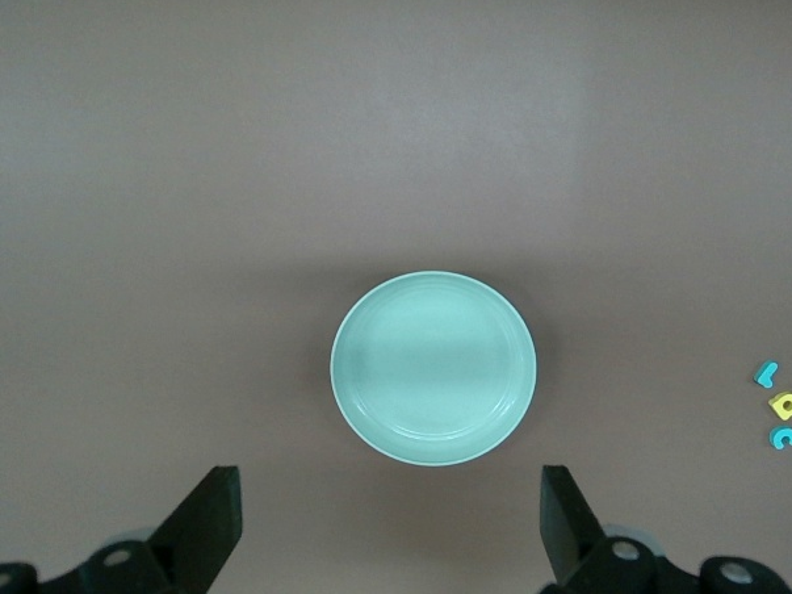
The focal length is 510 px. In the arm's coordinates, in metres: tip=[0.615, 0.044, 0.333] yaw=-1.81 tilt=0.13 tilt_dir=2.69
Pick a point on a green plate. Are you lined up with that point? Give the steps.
Green plate: at (434, 364)
Where the gripper would land: (422, 277)
Error right in the image ≈ 0.009 m
Error up in the image ≈ -0.091 m
Image right, in the arm's axes = (cos(yaw), sin(yaw)) = (cos(-1.81), sin(-1.81)) = (-0.237, -0.972)
Image up, in the arm's axes = (-sin(yaw), cos(yaw)) = (0.972, -0.237)
Move = error right * image right + error up * image up = 0.009 * (-0.237, -0.972) + (-0.091) * (0.972, -0.237) = (-0.091, 0.013) m
Goal = tip + move = (0.615, 0.044) + (-0.091, 0.013) = (0.524, 0.057) m
Length of the move = sqrt((-0.091)^2 + 0.013^2) = 0.092 m
Lined up (within 0.02 m)? 0.092 >= 0.02, so no
